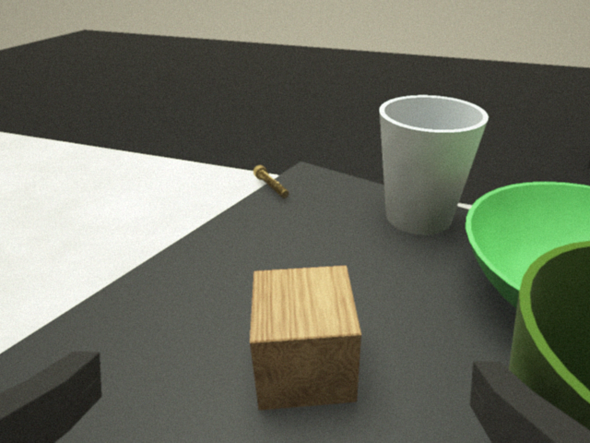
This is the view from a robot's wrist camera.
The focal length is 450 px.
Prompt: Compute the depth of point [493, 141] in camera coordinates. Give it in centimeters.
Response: approx. 253.6 cm

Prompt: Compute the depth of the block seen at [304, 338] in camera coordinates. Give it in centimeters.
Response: approx. 19.6 cm

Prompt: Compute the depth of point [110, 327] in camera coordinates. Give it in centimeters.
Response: approx. 27.5 cm

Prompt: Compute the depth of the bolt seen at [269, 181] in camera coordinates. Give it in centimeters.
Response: approx. 40.5 cm

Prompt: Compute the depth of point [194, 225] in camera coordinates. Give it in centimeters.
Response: approx. 36.8 cm

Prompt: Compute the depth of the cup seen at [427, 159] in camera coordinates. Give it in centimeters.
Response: approx. 29.9 cm

